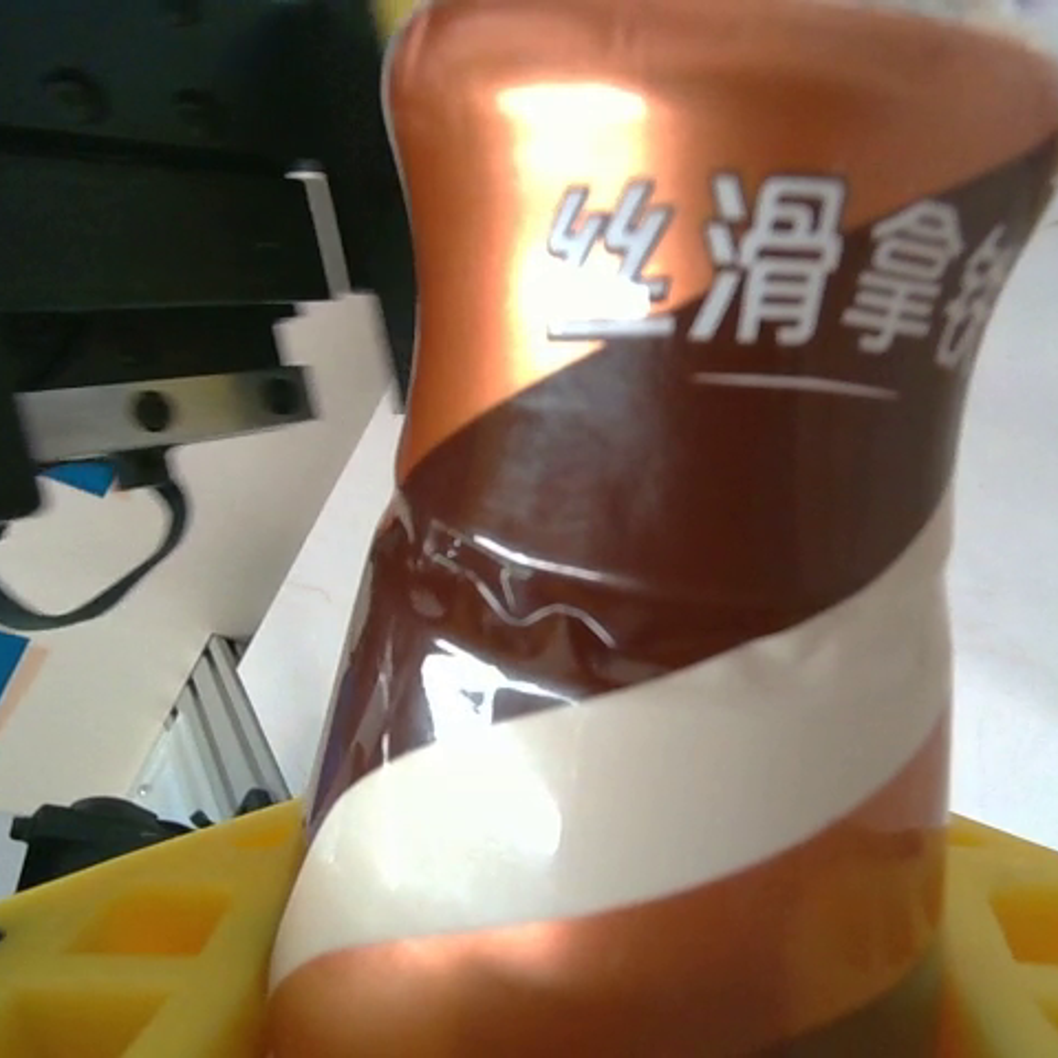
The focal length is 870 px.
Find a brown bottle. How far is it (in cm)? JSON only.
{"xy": [629, 799], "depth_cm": 5.6}
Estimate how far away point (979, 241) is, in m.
0.060
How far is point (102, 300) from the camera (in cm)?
10.8
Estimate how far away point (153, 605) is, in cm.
69.6
